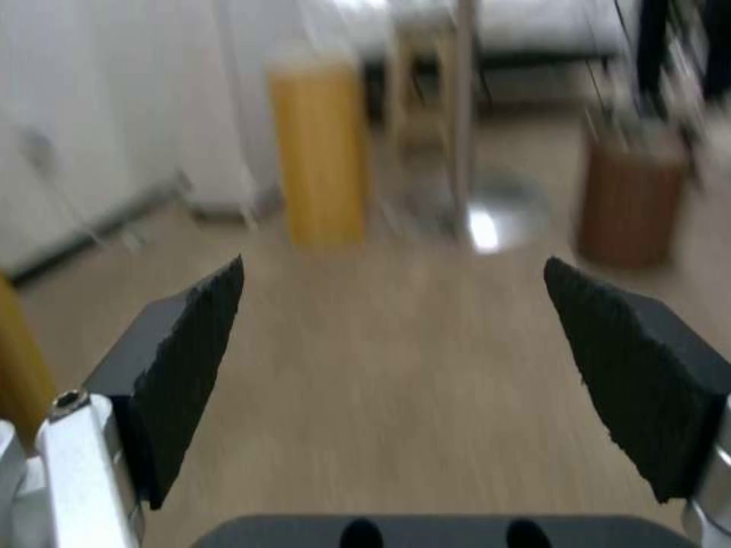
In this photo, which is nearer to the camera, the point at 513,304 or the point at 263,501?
the point at 263,501

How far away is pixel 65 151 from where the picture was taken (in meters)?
1.324

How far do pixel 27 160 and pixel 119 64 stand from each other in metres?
0.474

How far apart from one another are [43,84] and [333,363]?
1300mm

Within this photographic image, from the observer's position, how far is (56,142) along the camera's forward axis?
1299 mm

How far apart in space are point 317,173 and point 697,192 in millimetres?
1209

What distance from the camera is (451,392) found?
2.183 ft

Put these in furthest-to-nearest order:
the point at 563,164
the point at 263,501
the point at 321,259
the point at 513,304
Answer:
the point at 563,164, the point at 321,259, the point at 513,304, the point at 263,501

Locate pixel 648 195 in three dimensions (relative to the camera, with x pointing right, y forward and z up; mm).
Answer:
(648, 841, 132)

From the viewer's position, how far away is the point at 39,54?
1237 mm

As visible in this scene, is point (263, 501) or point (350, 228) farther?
point (350, 228)

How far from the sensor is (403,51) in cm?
178.5

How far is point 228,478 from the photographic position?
22.98 inches

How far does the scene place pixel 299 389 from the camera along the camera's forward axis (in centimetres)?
70.9

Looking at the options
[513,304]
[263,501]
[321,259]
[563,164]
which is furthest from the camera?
[563,164]

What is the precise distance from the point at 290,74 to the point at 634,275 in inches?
37.94

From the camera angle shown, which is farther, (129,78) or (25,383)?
(129,78)

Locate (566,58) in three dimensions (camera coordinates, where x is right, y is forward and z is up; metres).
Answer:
(1.029, 1.881, 0.820)

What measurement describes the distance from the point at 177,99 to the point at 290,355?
0.909 metres

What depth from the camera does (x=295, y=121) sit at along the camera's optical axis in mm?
1091

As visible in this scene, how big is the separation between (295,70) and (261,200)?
51.3 cm

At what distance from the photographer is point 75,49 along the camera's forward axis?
1.337 metres

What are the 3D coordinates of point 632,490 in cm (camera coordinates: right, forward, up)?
(36.5, 50.2, -22.5)
